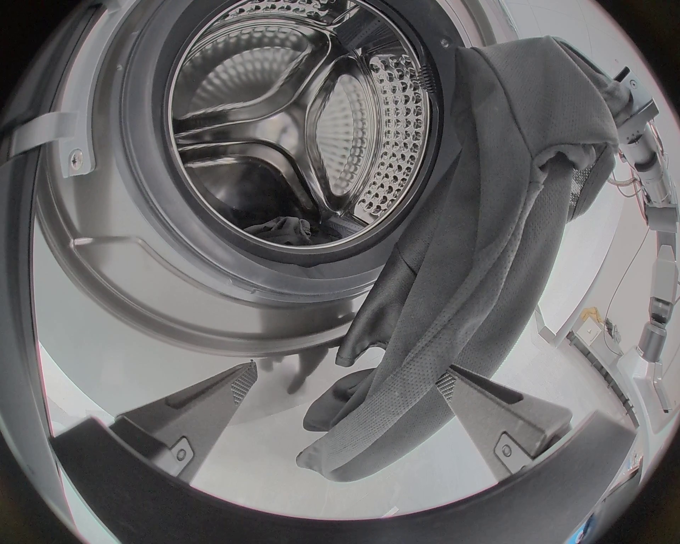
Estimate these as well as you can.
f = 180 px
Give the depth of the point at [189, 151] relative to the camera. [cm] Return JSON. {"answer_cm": 23.4}
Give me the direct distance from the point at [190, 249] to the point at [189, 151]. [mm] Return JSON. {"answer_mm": 305}
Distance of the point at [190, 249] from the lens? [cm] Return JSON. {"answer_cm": 9.0}
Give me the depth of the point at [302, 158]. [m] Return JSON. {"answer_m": 0.337}
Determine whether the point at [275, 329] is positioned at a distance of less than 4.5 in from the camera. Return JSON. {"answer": false}
